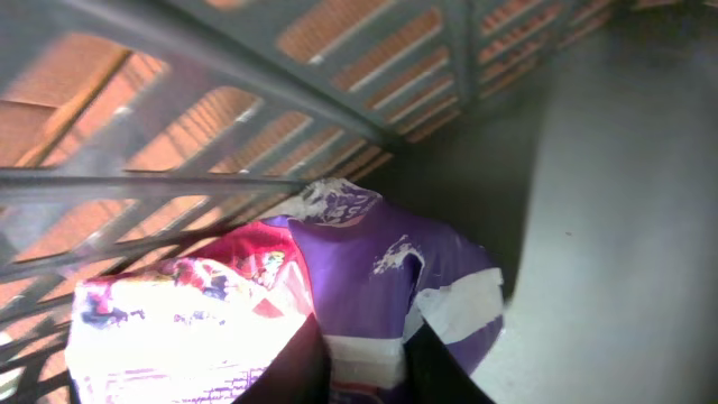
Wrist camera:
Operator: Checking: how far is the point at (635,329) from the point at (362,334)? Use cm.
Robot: 18.0 cm
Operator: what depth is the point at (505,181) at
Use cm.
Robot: 18.9 cm
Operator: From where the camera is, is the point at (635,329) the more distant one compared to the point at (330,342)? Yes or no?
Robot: Yes
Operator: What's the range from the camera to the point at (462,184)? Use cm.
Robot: 19.4 cm
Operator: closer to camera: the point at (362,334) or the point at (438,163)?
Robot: The point at (362,334)
